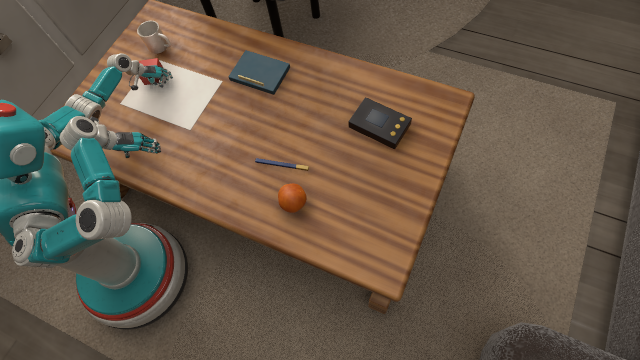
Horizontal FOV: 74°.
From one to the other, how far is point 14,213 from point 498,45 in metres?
2.045

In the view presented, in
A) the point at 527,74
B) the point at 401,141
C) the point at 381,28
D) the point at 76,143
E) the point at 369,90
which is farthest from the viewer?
the point at 381,28

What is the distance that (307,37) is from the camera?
2189 millimetres

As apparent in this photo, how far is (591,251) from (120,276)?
5.653 feet

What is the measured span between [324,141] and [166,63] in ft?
2.247

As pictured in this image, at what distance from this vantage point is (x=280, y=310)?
63.50 inches

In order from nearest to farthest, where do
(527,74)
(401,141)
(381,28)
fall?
(401,141) < (527,74) < (381,28)

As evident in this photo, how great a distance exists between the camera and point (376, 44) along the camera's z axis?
213.0 cm

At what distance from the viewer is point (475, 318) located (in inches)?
60.74

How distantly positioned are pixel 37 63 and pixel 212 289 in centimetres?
128.4

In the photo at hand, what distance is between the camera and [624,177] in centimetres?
173.3

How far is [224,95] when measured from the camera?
4.899 ft

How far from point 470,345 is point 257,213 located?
0.892 m

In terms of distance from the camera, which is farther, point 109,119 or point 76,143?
point 109,119

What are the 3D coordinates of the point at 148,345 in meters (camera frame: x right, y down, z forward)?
(-0.641, 0.619, 1.599)

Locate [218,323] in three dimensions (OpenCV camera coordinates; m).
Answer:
(-0.383, 0.541, 1.612)

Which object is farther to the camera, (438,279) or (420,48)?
(420,48)

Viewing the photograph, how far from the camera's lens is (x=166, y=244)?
1.622m

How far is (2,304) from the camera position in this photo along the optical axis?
172.3cm

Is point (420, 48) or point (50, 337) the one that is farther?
point (420, 48)

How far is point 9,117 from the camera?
865 mm

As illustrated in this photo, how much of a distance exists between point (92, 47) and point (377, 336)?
1.928 m

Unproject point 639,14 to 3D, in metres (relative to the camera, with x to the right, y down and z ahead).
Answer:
(1.557, -0.807, 2.084)
